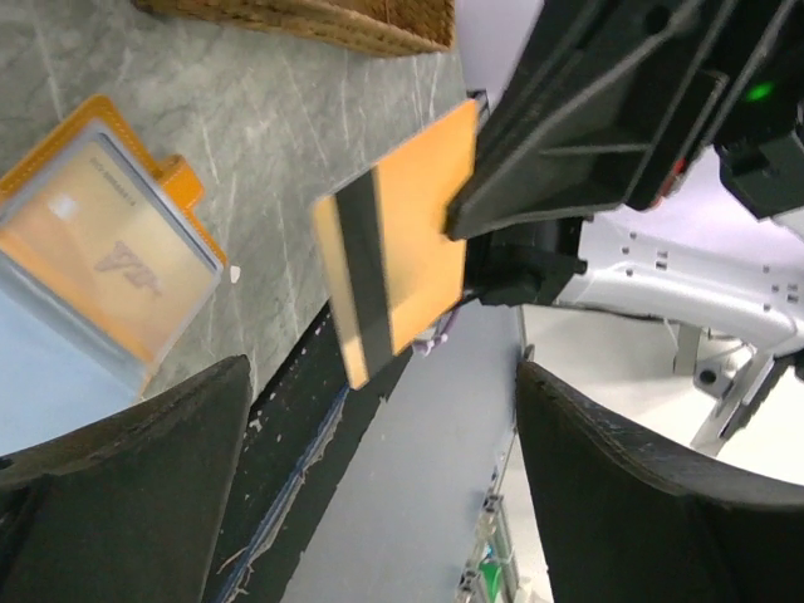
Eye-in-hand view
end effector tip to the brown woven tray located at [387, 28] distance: 0.250 meters.
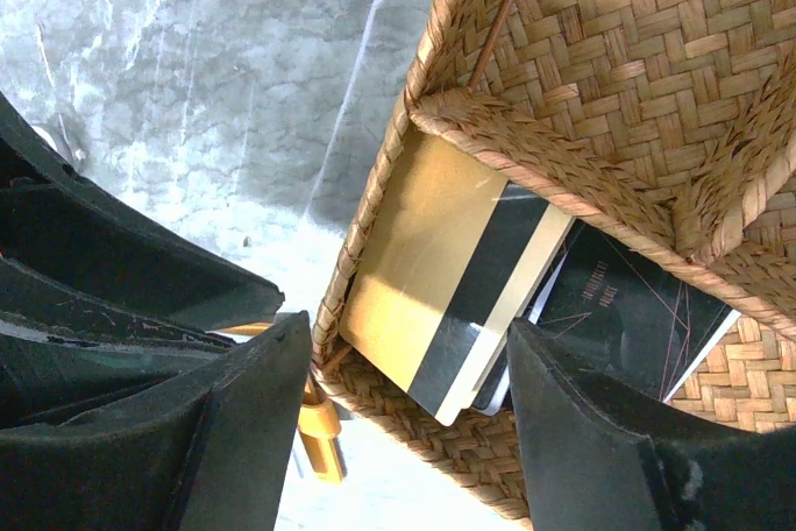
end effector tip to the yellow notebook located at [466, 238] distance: 0.031 meters.
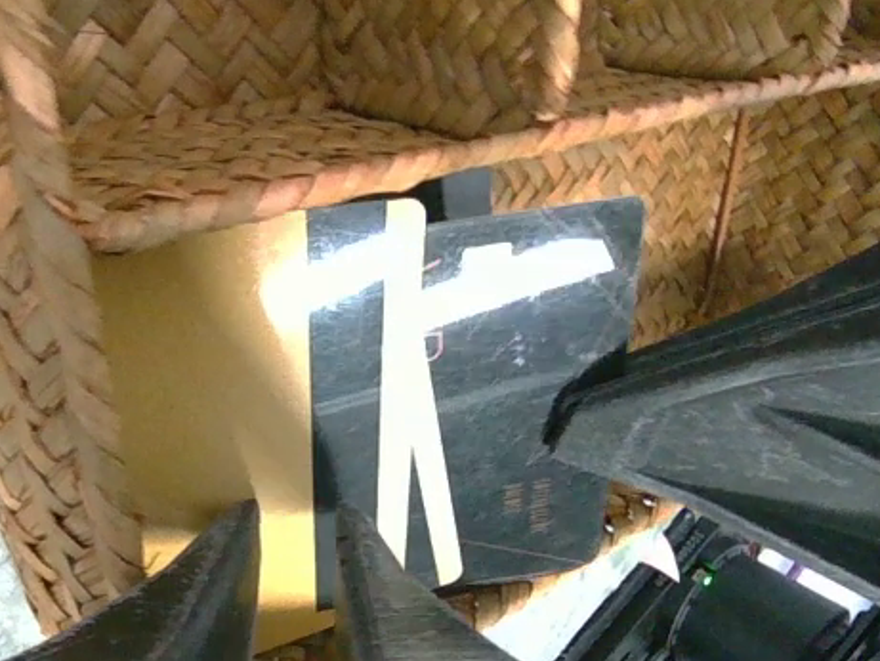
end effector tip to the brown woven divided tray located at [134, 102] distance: 0.080 meters.
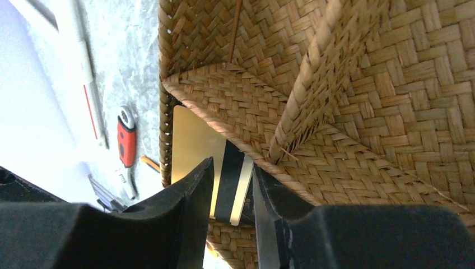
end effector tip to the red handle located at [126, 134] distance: 0.266 meters.
